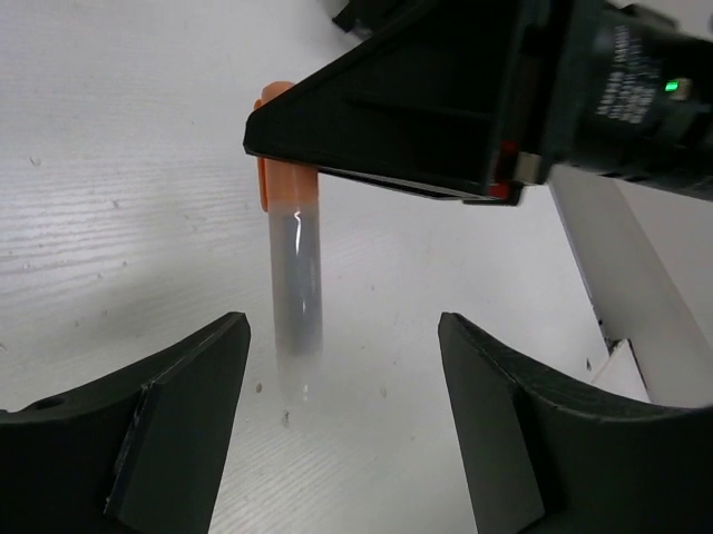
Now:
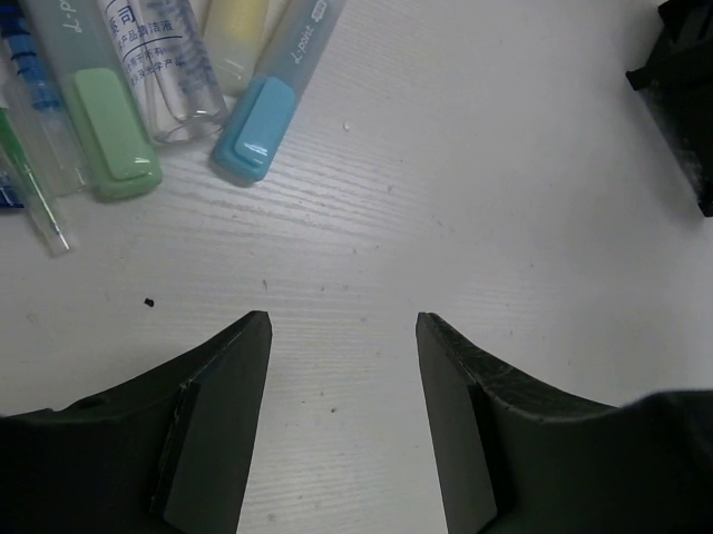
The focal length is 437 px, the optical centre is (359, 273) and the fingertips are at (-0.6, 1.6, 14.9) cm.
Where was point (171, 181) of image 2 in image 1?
out of view
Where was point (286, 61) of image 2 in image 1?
out of view
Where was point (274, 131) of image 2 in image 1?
out of view
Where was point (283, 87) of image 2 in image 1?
out of view
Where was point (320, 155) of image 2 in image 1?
[14, 199]
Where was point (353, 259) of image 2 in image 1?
[101, 284]
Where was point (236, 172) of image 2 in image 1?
out of view
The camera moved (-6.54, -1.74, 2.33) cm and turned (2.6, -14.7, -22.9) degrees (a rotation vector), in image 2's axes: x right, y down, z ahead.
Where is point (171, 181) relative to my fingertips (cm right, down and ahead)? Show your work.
Match in image 1: out of view, so can't triangulate
Estimated depth ≈ 18.5 cm
Right of the camera = (x − centre x) × depth / focal length = (171 − 359) × 18.5 / 437 = -8.0 cm
Down from the camera = (y − centre y) × depth / focal length = (181 − 273) × 18.5 / 437 = -3.9 cm
Offset = (right, down, depth) − fingertips = (-8.0, -3.9, 18.5) − (-0.6, 1.6, 14.9) = (-7.4, -5.5, 3.6) cm
Between the fingers? no
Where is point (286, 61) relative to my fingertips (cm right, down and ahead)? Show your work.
Match in image 1: out of view, so can't triangulate
Estimated depth ≈ 20.1 cm
Right of the camera = (x − centre x) × depth / focal length = (286 − 359) × 20.1 / 437 = -3.4 cm
Down from the camera = (y − centre y) × depth / focal length = (61 − 273) × 20.1 / 437 = -9.8 cm
Offset = (right, down, depth) − fingertips = (-3.4, -9.8, 20.1) − (-0.6, 1.6, 14.9) = (-2.8, -11.4, 5.2) cm
Between the fingers? no
